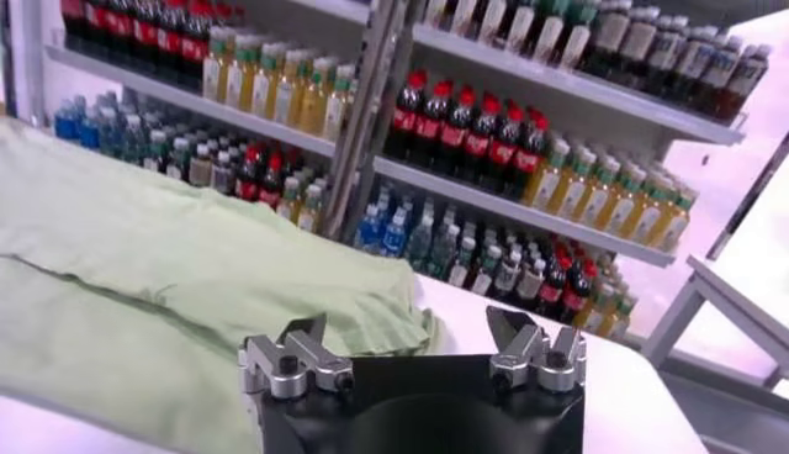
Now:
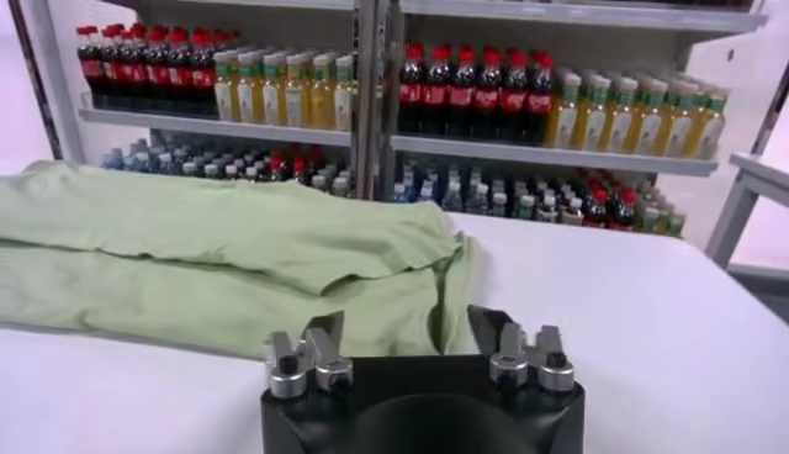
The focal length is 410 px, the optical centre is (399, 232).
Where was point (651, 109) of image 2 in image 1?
[627, 193]
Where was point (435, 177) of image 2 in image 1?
[410, 206]
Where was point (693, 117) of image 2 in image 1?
[662, 210]
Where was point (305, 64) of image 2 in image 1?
[304, 63]
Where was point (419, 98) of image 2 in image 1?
[412, 127]
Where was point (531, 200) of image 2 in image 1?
[499, 252]
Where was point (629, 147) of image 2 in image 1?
[600, 224]
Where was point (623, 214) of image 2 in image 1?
[581, 285]
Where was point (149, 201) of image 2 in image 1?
[97, 195]
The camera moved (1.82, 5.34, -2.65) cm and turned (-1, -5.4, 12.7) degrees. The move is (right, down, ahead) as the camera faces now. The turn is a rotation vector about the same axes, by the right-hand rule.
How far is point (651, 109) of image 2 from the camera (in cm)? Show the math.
Same point in image 1: (627, 193)
Lens distortion: small
With the camera's turn undone = (627, 193) rotated by (1, 5.4, -12.7) degrees = (665, 127)
Parallax in y = 127 - 109 = 18 px
Pixels from centre = 127 - 232 = -105 px
Depth = (focal length × move down - pixels from centre × move ahead) / parallax = (410 × 5.34 - (-105) × (-2.65)) / 18 = (2189.4 - 278.25) / 18 = 1911.15 / 18 = 106.2 cm
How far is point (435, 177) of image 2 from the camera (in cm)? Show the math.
Same point in image 1: (410, 206)
Lens distortion: small
With the camera's turn undone = (410, 206) rotated by (1, 5.4, -12.7) degrees = (442, 193)
Parallax in y = 193 - 177 = 16 px
Pixels from centre = 193 - 232 = -39 px
Depth = (focal length × move down - pixels from centre × move ahead) / parallax = (410 × 5.34 - (-39) × (-2.65)) / 16 = (2189.4 - 103.35) / 16 = 2086.05 / 16 = 130.4 cm
